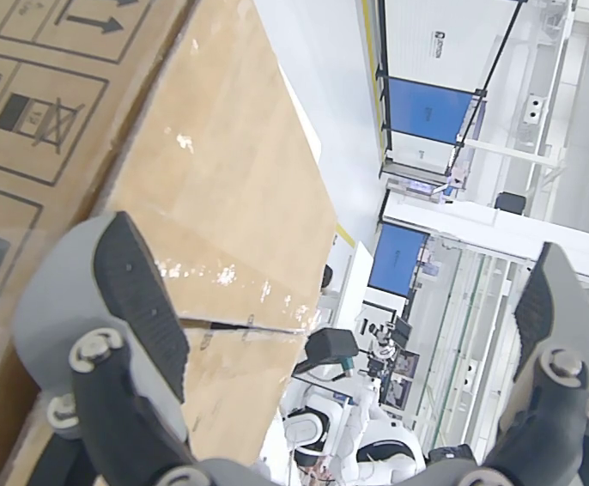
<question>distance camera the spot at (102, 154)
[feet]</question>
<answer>0.4 ft</answer>
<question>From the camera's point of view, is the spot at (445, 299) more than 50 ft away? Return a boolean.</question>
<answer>false</answer>
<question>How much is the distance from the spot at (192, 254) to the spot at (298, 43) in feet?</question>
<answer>7.6 ft</answer>
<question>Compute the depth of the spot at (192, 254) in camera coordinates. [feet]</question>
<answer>0.5 ft</answer>
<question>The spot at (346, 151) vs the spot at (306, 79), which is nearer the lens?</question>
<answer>the spot at (306, 79)</answer>
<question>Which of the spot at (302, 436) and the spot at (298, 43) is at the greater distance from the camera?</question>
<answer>the spot at (298, 43)</answer>
